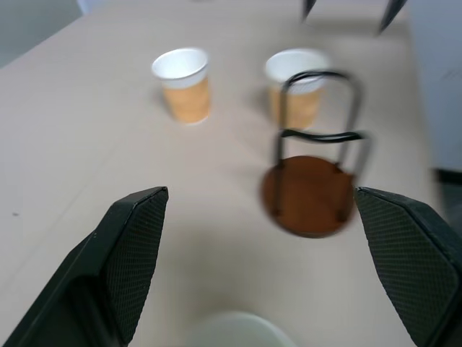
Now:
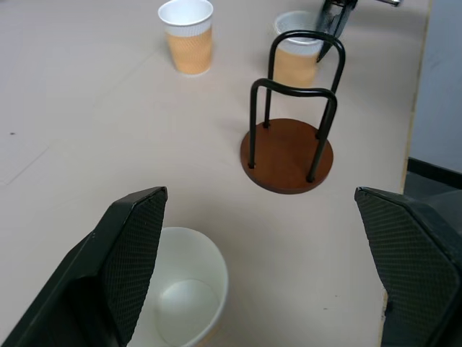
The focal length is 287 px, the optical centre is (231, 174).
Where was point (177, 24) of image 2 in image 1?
[172, 78]
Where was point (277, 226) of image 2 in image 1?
[316, 276]
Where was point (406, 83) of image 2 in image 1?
[408, 103]
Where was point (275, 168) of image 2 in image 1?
[300, 211]
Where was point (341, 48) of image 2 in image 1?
[355, 83]
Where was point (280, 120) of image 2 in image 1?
[293, 158]
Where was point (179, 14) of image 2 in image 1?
[172, 67]
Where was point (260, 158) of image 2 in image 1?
[281, 203]
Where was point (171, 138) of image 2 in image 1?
[182, 193]
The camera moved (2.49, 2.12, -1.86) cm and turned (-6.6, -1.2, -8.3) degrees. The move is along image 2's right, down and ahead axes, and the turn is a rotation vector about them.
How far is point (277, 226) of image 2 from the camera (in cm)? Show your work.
Match in image 1: (316, 276)
Lens distortion: small
With the camera's turn undone = (316, 276) rotated by (6.6, 1.2, 8.3) degrees = (307, 252)
Parallax in x = 307 - 277 = 30 px
Pixels from centre = 307 - 231 = 76 px
Depth = (focal length * move right - pixels from centre * move ahead) / parallax = (287 * 2.49 - 76 * (-1.86)) / 30 = (714.63 - (-141.36)) / 30 = 855.99 / 30 = 28.5 cm
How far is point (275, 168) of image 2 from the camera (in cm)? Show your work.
Match in image 1: (300, 211)
Lens distortion: small
With the camera's turn undone = (300, 211) rotated by (6.6, 1.2, 8.3) degrees = (302, 188)
Parallax in x = 302 - 275 = 27 px
Pixels from centre = 302 - 231 = 71 px
Depth = (focal length * move right - pixels from centre * move ahead) / parallax = (287 * 2.49 - 71 * (-1.86)) / 27 = (714.63 - (-132.06)) / 27 = 846.69 / 27 = 31.4 cm
